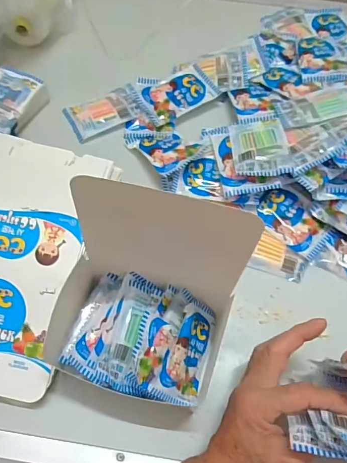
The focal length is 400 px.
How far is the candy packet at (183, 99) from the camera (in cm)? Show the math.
Endpoints: (143, 106), (215, 86)
Physical size ≈ 9.9 cm
Size in pixels = √((215 − 143)² + (106 − 86)²) = 75 px
Distance from the camera = focal length × physical size / size in pixels = 400 × 9.9 / 75 = 52.8 cm
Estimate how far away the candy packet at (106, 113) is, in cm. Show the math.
Endpoints: (71, 127), (140, 99)
Physical size ≈ 9.9 cm
Size in pixels = √((140 − 71)² + (127 − 99)²) = 74 px
Distance from the camera = focal length × physical size / size in pixels = 400 × 9.9 / 74 = 53.5 cm
